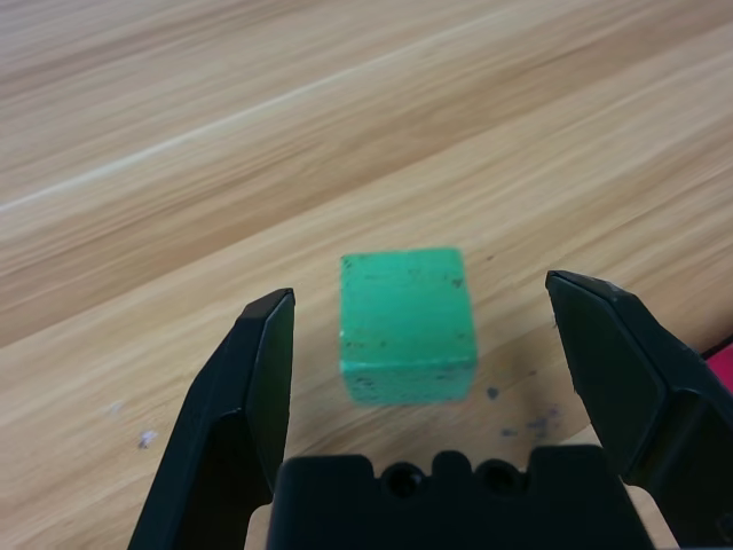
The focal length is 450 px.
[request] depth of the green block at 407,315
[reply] About 5.3in.
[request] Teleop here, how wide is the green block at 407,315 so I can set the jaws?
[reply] About 1.6in.
